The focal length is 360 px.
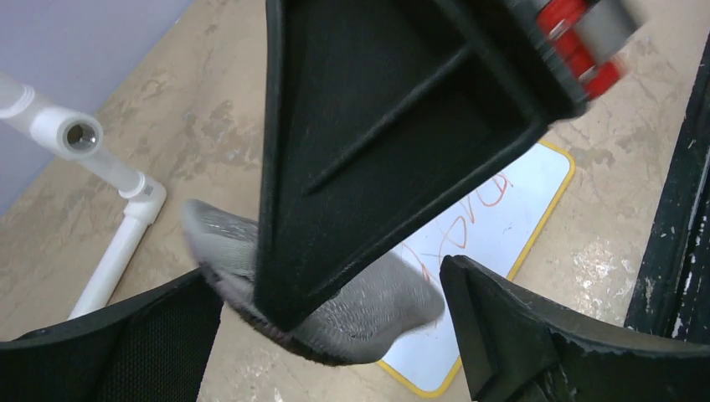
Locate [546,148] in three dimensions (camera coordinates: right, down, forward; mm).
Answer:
(209, -62, 402)

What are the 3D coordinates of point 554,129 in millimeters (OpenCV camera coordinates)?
(224, -86, 412)

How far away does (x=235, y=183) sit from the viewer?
1.443 ft

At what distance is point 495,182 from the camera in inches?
15.51

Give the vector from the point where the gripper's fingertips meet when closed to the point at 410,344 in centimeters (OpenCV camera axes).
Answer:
(5.6, 11.0, 19.5)

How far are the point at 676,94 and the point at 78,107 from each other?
76.9 cm

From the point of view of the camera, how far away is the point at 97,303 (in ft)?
1.258

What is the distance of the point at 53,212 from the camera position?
458 mm

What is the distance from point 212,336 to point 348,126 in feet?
0.320

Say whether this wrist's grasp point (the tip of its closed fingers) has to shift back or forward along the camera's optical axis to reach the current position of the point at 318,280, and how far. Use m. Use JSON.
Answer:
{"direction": "back", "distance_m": 0.059}

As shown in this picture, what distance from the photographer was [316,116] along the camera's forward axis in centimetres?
8.3

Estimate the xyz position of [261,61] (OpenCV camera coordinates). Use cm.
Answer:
(-14.2, -20.4, 51.3)

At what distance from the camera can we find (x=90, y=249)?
0.430 meters

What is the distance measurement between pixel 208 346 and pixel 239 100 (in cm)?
42.7

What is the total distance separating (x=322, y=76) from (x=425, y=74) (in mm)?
23

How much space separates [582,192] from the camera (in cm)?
38.1

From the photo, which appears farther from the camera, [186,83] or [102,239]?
[186,83]

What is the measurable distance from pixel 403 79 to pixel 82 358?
86 mm

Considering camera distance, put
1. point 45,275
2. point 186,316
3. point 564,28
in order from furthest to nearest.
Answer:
point 45,275
point 186,316
point 564,28

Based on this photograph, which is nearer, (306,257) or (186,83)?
(306,257)

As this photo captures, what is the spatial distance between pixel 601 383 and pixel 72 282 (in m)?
0.523

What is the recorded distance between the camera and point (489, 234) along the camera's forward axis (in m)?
0.373

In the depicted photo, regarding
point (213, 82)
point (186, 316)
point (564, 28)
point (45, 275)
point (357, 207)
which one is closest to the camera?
point (564, 28)

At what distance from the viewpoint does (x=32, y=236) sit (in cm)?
44.8

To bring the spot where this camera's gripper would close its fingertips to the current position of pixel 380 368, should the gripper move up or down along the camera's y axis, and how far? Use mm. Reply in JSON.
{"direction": "down", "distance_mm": 132}

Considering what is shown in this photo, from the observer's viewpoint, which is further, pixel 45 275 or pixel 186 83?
pixel 186 83

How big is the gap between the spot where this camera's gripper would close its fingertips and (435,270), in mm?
238
